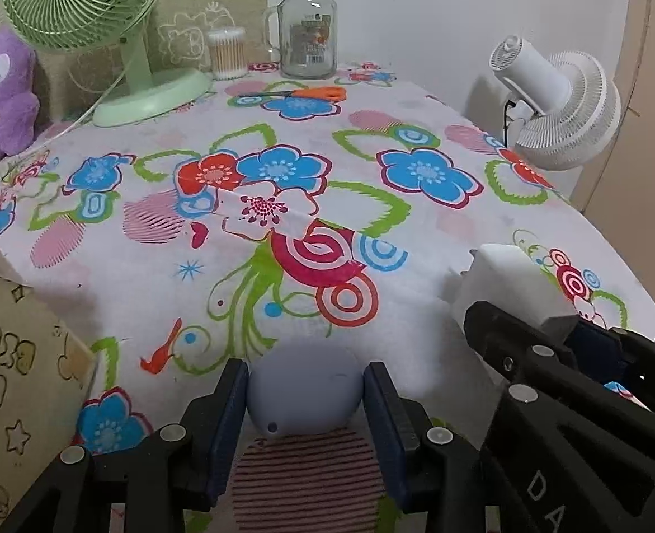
Q: Of the surface at 147,156 and the surface at 527,135, which one is farther from the camera?
A: The surface at 527,135
Q: Could you estimate how far the surface at 279,462 is from the camera?
A: 0.114 m
Q: How far does the surface at 285,317 lie from the point of view of this shot?
A: 0.159 m
Q: Need depth of the surface at 115,520 from the camera.
A: 0.082 m
Q: Which lies at a shorter distance from the camera: the surface at 255,319 or the surface at 122,153?
A: The surface at 255,319
Q: How far off is the surface at 122,153 from the surface at 279,462?
A: 0.307 m
Q: What distance is there between the surface at 527,135 and the surface at 115,520?
A: 0.772 m
